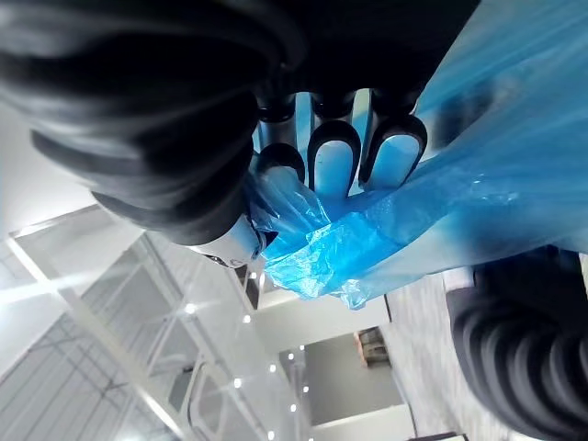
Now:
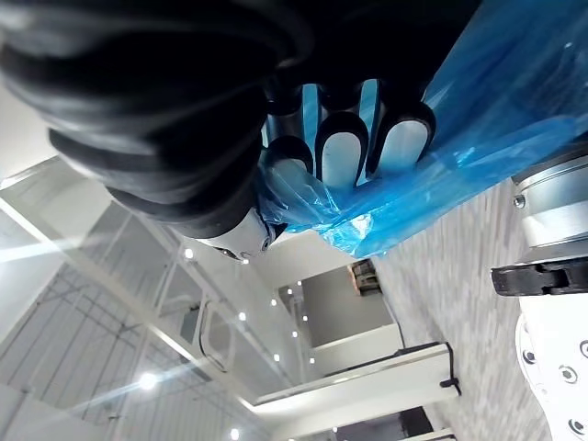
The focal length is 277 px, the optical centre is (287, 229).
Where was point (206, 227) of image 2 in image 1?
on the gripper
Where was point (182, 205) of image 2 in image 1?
on the gripper
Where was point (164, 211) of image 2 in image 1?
on the gripper
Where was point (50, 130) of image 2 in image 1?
on the gripper
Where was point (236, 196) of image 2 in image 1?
on the gripper
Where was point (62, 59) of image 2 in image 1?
on the gripper
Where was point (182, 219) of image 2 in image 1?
on the gripper
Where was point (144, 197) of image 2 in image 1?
on the gripper
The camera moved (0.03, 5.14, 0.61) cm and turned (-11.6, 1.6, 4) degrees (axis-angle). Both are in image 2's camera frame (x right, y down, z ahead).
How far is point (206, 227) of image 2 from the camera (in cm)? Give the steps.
Same point in image 1: it moves with the camera, so can't triangulate
Depth ~ 8.0 cm
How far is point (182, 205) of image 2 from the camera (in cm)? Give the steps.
Same point in image 1: it moves with the camera, so can't triangulate
Depth ~ 6.7 cm
